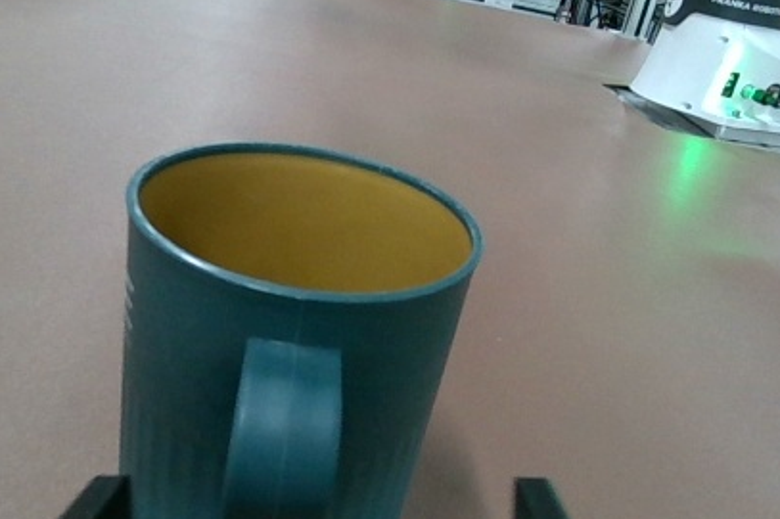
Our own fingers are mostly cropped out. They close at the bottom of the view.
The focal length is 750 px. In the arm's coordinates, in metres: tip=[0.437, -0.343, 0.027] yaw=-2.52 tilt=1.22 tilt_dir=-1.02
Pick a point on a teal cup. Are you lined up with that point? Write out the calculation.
Teal cup: at (246, 424)
Where the gripper would land, going straight down: (323, 497)
Gap right in the picture ≈ -0.018 m
Gap up in the picture ≈ -0.027 m, after correcting for the viewing angle (in raw pixels, the point is above the landing spot)
Picture right, in the arm's axes = (cos(yaw), sin(yaw)) = (cos(-2.52), sin(-2.52)) = (-0.813, -0.582)
Picture up, in the arm's axes = (-sin(yaw), cos(yaw)) = (0.582, -0.813)
Move = gap right × picture right + gap up × picture up = -0.018 × (-0.813, -0.582) + (-0.027) × (0.582, -0.813) = (-0.001, 0.032) m
Goal = tip + move = (0.437, -0.343) + (-0.001, 0.032) = (0.436, -0.311) m
Length of the move = √((-0.001)² + 0.032²) = 0.032 m
Lined up (within 0.02 m)? 0.032 ≥ 0.02, so no
